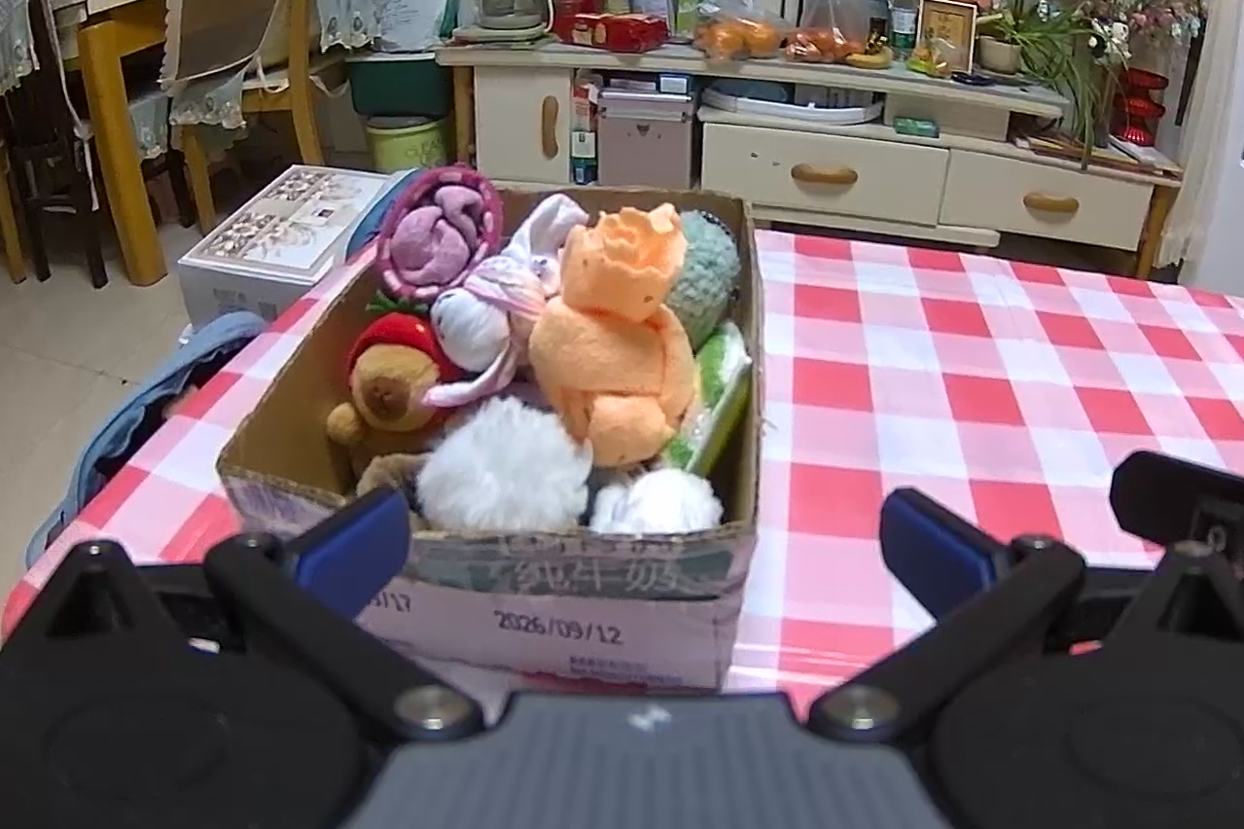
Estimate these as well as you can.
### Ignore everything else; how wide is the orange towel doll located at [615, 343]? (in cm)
6.6cm.

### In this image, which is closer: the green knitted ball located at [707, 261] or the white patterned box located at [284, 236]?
The green knitted ball.

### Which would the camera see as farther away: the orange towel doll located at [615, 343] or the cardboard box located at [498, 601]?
The orange towel doll.

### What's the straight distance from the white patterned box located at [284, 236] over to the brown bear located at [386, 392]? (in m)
0.417m.

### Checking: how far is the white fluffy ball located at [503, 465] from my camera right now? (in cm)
25.2cm.

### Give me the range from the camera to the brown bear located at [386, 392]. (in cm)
31.3cm.

